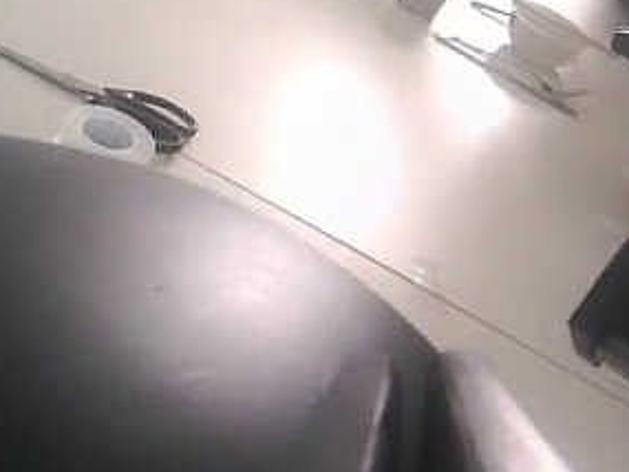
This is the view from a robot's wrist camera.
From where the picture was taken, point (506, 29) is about 130.8 centimetres away.
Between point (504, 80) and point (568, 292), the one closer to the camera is point (568, 292).
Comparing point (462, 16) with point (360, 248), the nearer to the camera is point (360, 248).
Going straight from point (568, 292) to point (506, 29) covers 50.0 centimetres.
